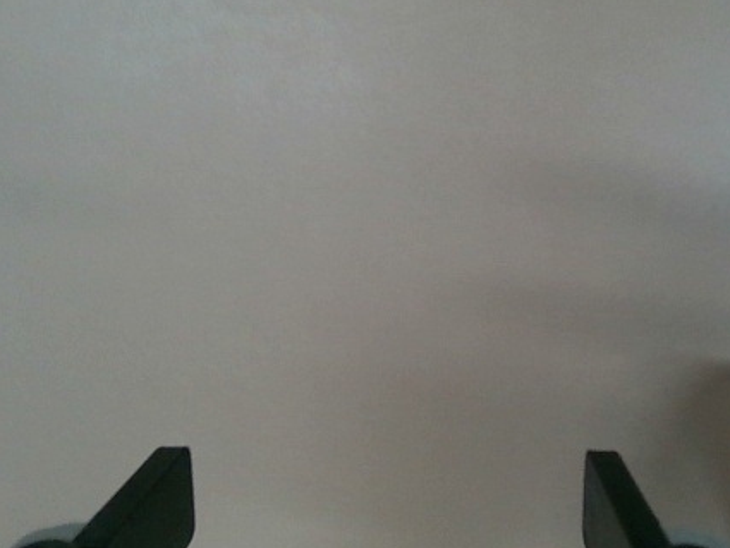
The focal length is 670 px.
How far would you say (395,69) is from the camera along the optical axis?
50.3 cm

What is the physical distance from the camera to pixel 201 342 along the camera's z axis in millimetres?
574

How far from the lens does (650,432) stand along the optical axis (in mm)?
551

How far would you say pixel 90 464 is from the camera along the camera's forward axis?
612 mm

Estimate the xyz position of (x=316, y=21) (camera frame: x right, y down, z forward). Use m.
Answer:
(-0.036, -0.192, 0.501)

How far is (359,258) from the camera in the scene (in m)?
0.542

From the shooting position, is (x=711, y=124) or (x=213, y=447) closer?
(x=711, y=124)

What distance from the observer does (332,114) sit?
0.516 meters

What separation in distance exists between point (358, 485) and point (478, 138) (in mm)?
314

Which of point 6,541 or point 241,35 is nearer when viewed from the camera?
point 241,35

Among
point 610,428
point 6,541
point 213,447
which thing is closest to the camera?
point 610,428

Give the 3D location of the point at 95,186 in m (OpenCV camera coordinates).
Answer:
(-0.215, -0.071, 0.551)

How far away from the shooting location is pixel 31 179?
55.6cm

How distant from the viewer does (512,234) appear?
1.718 ft

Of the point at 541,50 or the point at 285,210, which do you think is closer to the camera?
the point at 541,50

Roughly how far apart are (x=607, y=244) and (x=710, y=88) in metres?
0.143

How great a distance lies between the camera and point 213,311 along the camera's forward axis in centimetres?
56.6

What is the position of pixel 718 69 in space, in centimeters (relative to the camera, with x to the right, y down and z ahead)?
(27.0, -15.6, 47.6)

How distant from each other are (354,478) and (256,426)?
0.095 m

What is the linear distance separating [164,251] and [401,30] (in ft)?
0.852

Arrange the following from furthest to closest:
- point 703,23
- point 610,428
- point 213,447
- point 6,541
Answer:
point 6,541 > point 213,447 > point 610,428 > point 703,23

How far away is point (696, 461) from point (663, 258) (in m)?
0.182

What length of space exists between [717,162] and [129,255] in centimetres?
47.6
